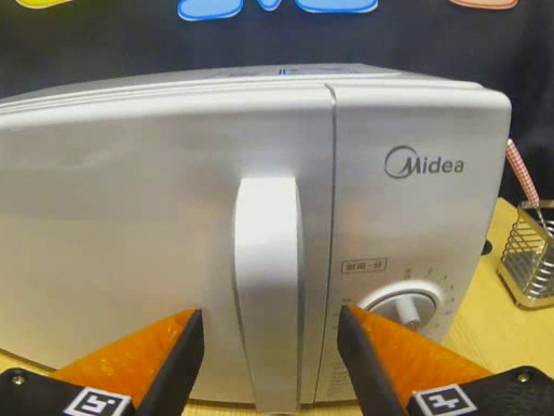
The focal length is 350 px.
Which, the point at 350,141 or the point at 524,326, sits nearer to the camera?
the point at 350,141

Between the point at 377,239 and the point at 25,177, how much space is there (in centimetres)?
14.6

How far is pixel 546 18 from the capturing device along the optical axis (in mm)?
411

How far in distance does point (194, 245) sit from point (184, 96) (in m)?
0.064

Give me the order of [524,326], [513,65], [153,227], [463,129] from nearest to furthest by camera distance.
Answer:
1. [463,129]
2. [153,227]
3. [524,326]
4. [513,65]

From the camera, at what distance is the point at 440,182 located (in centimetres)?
11.9

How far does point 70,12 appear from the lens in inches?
18.72

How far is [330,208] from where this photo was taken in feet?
0.405

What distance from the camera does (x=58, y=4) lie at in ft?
1.527

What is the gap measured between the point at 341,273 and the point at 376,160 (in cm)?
5.5

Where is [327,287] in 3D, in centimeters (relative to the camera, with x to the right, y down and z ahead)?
(2.1, 3.8, 14.2)

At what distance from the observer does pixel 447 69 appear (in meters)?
0.504

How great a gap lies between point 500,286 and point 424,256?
0.915 ft

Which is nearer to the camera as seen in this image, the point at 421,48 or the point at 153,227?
the point at 153,227

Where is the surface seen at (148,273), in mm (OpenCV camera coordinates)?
(-54, 33, 141)

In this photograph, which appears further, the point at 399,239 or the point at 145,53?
the point at 145,53

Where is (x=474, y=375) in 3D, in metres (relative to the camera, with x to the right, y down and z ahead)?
(0.059, 0.060, 0.084)

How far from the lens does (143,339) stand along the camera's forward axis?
11.4 centimetres

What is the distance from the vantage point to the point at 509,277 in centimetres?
31.9

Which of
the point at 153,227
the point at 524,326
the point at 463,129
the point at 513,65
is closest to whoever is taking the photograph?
the point at 463,129

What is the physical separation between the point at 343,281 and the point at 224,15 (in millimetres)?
541

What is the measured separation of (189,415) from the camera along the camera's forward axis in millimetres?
210

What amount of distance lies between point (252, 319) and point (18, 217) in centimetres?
11.6
